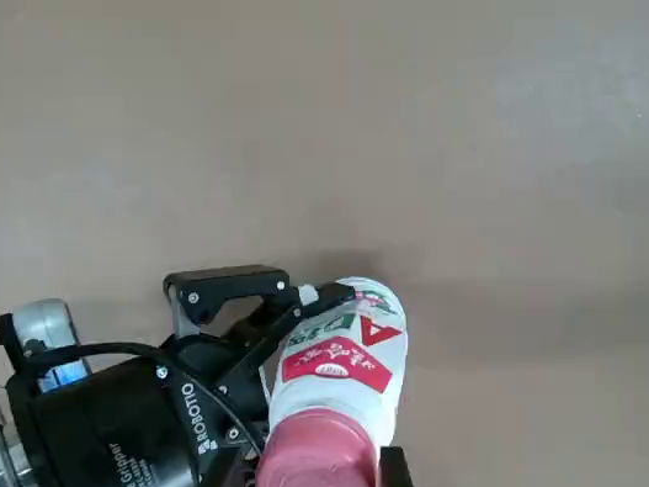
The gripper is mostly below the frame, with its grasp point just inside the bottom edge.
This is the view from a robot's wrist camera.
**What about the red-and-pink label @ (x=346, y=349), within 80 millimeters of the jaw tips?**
yep

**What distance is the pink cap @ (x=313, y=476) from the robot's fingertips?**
0.7 centimeters

